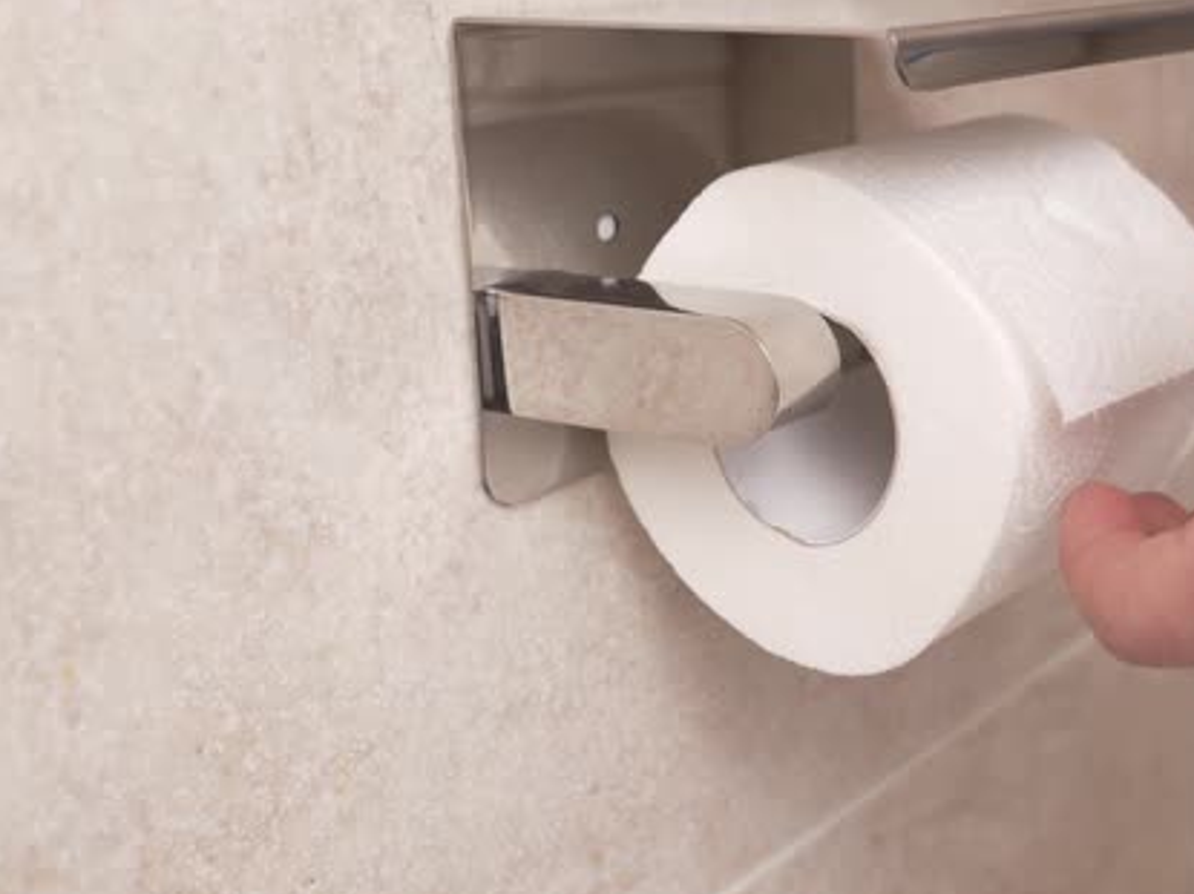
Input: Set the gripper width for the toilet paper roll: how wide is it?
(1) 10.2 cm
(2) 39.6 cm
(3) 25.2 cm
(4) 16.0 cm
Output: 1
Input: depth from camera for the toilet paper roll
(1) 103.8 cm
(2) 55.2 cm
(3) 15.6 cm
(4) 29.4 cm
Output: 2
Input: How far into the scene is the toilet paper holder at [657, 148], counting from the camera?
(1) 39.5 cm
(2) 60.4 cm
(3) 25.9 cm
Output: 2
